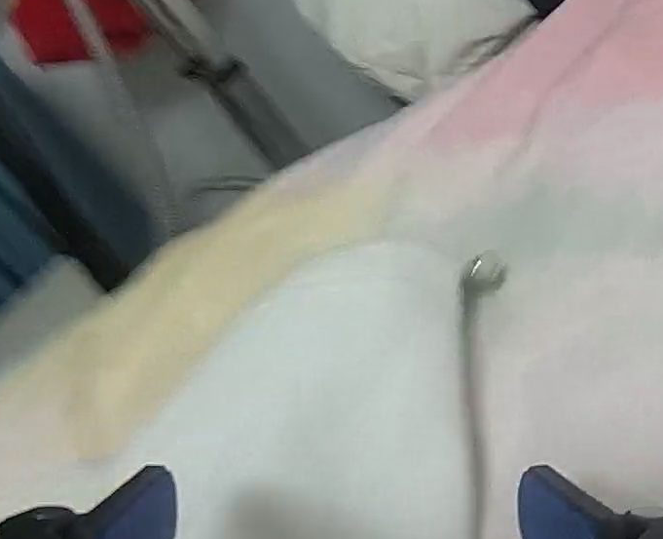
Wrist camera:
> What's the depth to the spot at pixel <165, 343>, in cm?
42.1 cm.
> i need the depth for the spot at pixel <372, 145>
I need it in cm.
41.7 cm.
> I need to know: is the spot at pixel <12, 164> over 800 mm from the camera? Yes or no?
Yes.
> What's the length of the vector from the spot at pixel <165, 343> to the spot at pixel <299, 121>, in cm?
123.7 cm.
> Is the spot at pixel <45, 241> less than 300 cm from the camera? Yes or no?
Yes.
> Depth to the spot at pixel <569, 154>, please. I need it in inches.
11.9 in.
